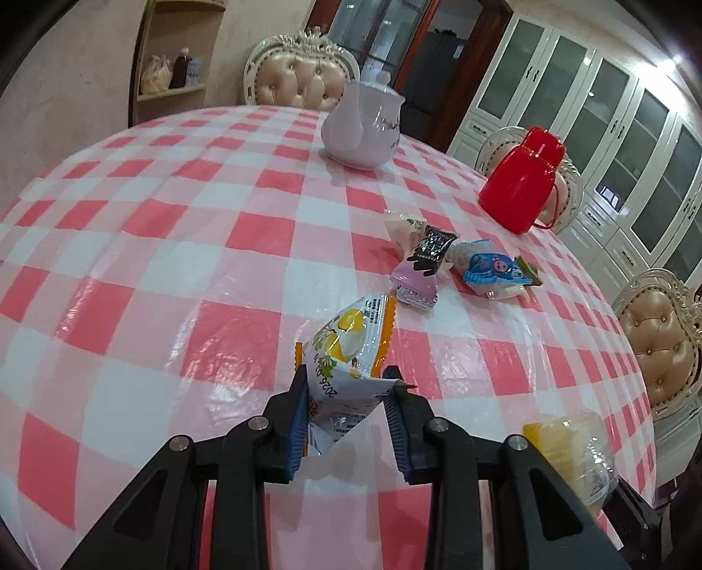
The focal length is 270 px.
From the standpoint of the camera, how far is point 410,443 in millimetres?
72

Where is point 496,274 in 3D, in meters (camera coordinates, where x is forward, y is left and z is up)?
(0.233, -0.145, 0.027)

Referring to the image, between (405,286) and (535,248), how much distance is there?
0.447 metres

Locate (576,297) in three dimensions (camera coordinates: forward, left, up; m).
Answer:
(0.392, -0.455, 0.009)

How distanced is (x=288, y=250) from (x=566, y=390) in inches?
12.48

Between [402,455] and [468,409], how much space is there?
0.118 m

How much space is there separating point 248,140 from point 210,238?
0.273m

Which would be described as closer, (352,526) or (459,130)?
(352,526)

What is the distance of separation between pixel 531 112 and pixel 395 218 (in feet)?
6.892

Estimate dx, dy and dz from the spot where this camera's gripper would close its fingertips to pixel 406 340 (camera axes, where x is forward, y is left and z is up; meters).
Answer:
(0.061, -0.043, 0.007)

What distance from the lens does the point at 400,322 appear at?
0.201m

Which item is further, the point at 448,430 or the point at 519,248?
the point at 519,248

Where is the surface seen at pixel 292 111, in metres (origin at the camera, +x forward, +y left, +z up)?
(0.594, 0.147, 0.522)

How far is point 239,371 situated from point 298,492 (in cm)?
7.3

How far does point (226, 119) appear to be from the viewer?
1.410 feet

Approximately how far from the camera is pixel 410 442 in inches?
2.84

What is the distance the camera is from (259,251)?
0.673 ft

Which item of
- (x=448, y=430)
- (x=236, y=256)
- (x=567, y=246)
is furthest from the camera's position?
(x=567, y=246)

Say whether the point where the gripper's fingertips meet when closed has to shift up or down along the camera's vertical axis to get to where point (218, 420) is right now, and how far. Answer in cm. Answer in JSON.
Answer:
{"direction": "down", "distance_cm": 2.6}

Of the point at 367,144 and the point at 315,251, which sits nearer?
the point at 315,251

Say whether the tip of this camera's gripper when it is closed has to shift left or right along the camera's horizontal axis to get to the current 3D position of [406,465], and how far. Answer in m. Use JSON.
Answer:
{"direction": "right", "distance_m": 0.018}

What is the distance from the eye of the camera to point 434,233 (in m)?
0.224

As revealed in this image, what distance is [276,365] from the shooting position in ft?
0.490

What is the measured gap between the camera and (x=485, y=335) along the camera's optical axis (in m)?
0.223

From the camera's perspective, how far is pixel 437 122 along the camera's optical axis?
1.899 metres

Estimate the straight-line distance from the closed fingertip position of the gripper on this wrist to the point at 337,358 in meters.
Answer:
0.036

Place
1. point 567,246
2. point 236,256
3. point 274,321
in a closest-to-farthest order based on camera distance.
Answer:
point 274,321 → point 236,256 → point 567,246
